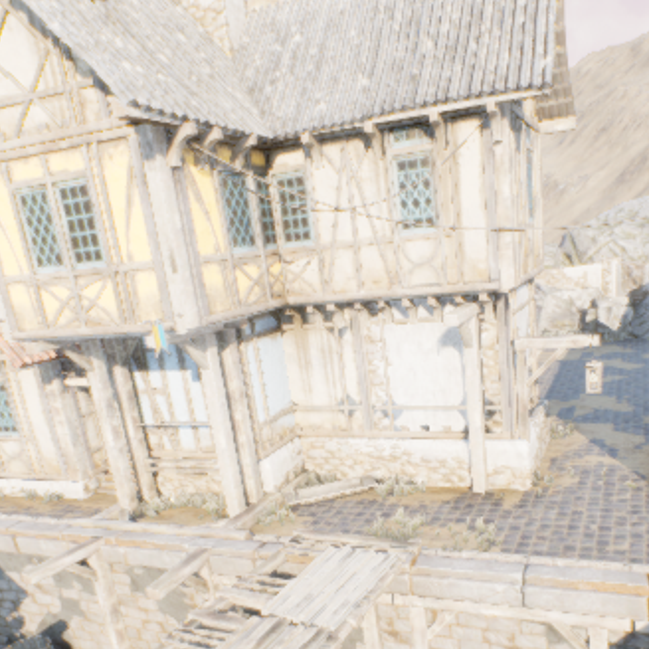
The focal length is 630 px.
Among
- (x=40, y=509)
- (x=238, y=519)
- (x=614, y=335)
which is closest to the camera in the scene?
(x=238, y=519)

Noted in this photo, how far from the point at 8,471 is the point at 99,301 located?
7481 mm

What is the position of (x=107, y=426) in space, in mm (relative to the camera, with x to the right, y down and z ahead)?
(-4300, 2155, 13147)

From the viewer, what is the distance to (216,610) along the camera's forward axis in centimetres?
889

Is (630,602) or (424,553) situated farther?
(424,553)

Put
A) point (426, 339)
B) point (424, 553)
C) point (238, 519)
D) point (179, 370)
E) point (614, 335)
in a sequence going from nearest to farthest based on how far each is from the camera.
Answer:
point (424, 553) → point (238, 519) → point (426, 339) → point (179, 370) → point (614, 335)

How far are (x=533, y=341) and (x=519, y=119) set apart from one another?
4005 millimetres

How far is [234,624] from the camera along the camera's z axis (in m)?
8.33

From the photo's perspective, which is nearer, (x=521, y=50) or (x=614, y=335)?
(x=521, y=50)

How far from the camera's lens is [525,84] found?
1029cm

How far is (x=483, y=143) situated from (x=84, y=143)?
628 centimetres

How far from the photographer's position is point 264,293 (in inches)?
490

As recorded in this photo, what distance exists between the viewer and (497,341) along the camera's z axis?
39.1 ft

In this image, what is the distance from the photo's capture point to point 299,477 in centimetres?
1376

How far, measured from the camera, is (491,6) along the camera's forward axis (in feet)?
38.2

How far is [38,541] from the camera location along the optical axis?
42.3ft

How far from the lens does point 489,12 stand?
11.6 meters

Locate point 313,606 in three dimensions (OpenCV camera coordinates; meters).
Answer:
(-0.15, 3.93, 8.34)

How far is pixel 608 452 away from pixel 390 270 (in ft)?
21.2

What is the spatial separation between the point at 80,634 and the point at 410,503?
7574 millimetres

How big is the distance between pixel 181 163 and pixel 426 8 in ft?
17.7

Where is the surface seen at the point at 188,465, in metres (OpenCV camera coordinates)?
(-2.88, 3.13, 13.75)

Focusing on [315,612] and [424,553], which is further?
[424,553]
